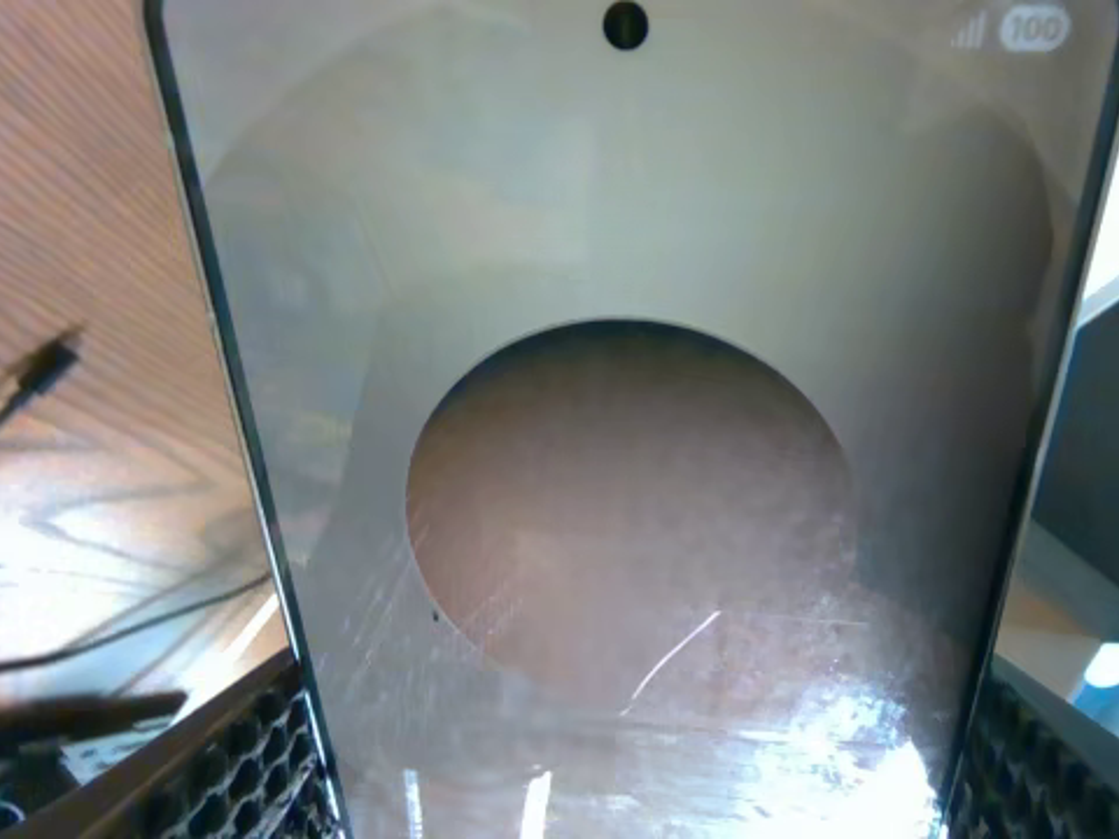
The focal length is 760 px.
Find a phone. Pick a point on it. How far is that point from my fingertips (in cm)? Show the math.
Where the fingertips would meet: pixel (651, 688), depth ≈ 9.5 cm
Phone: pixel (644, 252), depth ≈ 7.1 cm
Forward = object depth − fingertip depth = 7.1 − 9.5 = -2.4 cm
Right of the fingertips ≈ 0.0 cm
Down from the fingertips ≈ -4.9 cm
Total distance = √(forward² + right² + down²) = √((-2.4)² + 0.0² + (-4.9)²) = 5.5 cm
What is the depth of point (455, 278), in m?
0.07
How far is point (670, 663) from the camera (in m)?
0.09
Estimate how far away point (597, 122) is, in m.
0.07
